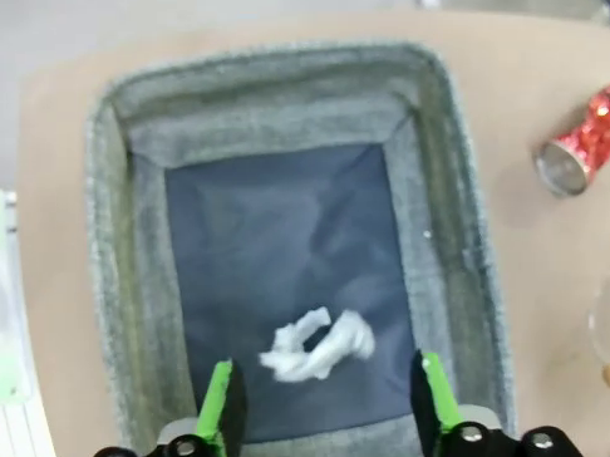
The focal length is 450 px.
**Estimate the distance between the camera and the red can seen at <594, 141>. Reply in plain English.**
I'd say 31.4 centimeters.

**Distance of the surface at <222, 260> from the lens? Reply in plain English.**
Maybe 31.6 centimeters.

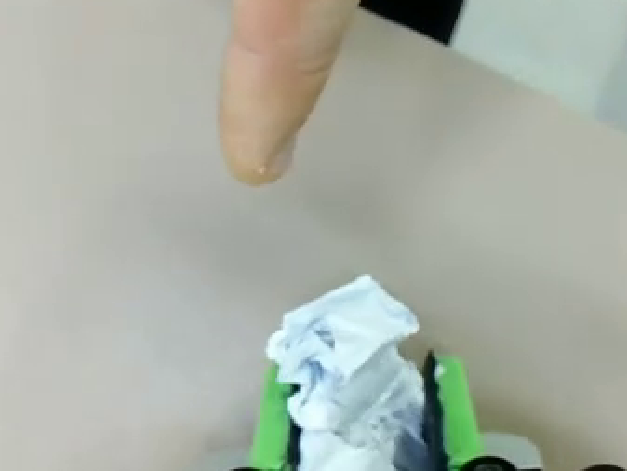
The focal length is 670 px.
**Estimate the distance between the camera and the surface at <512, 114>. Reply in plain English.**
I'd say 18.1 centimeters.

**Distance of the surface at <419, 41> from the lens? Reply in plain English.**
Maybe 18.5 centimeters.

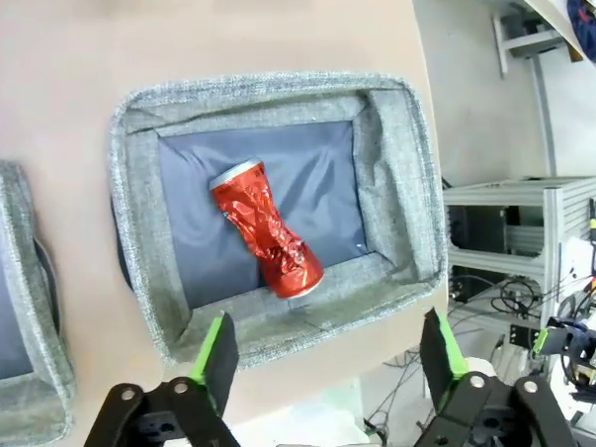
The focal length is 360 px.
**Estimate the distance between the camera and the surface at <521, 63>. Reply in plain English.**
I'd say 221.6 centimeters.

**Distance of the surface at <274, 318> from the lens? Reply in plain English.**
Maybe 34.3 centimeters.

